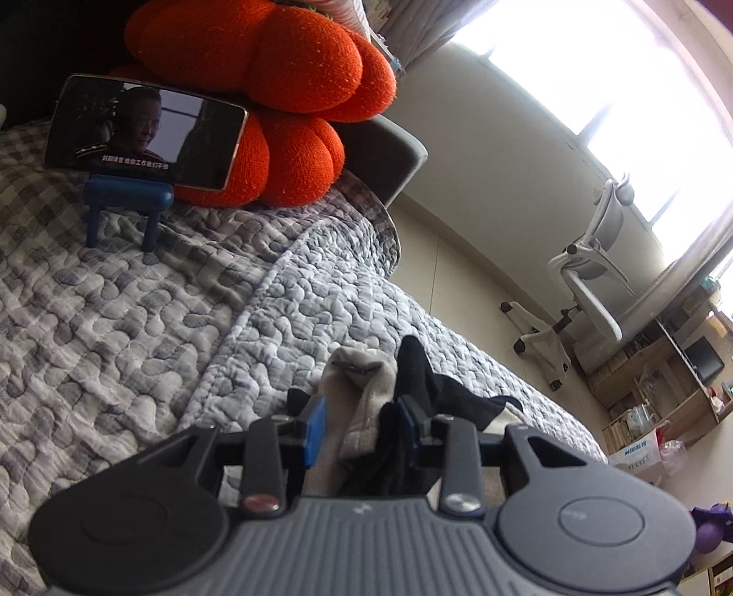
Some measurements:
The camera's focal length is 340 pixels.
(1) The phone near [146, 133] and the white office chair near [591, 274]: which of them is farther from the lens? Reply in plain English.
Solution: Depth comparison of the phone near [146, 133] and the white office chair near [591, 274]: the farther is the white office chair.
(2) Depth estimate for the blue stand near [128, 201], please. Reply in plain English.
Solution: Seen from the camera, the blue stand near [128, 201] lies at a depth of 0.20 m.
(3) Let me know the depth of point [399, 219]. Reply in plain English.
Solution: The z-distance from the camera to point [399, 219] is 1.89 m.
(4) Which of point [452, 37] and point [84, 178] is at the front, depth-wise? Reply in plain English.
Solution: Measured from the camera, the closer of point [452, 37] and point [84, 178] is point [84, 178].
